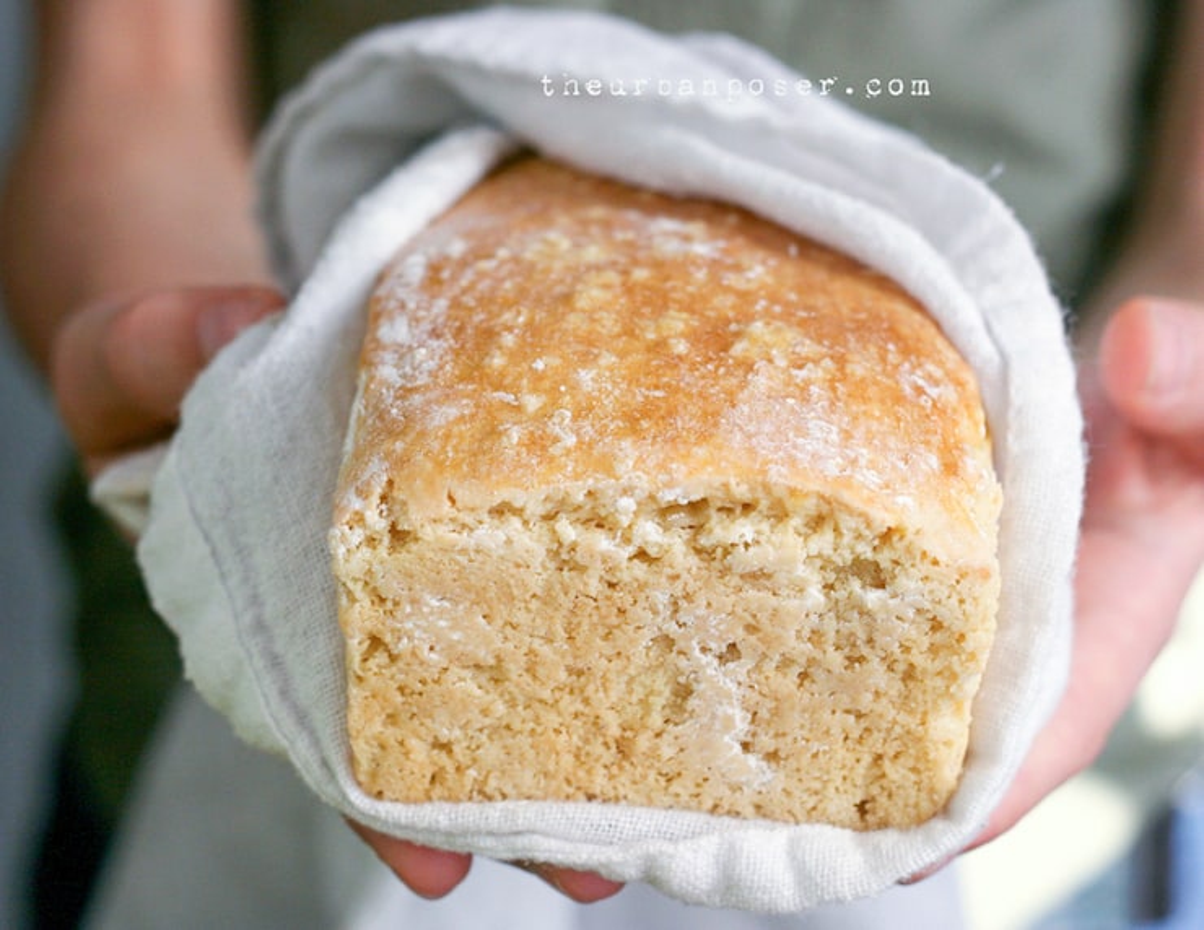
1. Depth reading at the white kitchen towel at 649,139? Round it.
14 inches.
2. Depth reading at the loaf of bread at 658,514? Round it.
11 inches.
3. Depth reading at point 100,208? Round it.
19 inches.
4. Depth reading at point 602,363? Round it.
12 inches.
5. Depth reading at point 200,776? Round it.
18 inches.
